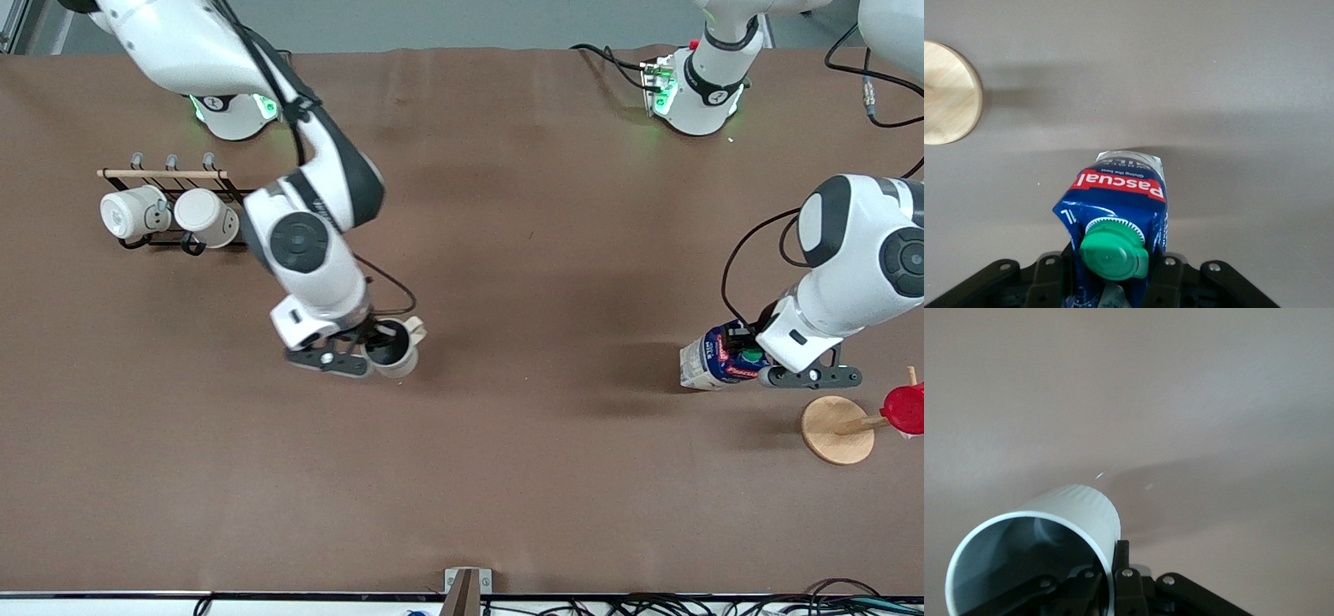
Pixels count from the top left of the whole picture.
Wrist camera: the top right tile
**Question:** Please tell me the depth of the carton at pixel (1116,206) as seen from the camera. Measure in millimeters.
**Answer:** 122 mm.

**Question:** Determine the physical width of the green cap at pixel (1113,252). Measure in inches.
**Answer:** 1.3 in.

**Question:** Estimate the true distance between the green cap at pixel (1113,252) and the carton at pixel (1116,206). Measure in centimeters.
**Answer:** 2.2 cm.

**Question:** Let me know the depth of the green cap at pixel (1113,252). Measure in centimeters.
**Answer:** 11.8 cm.

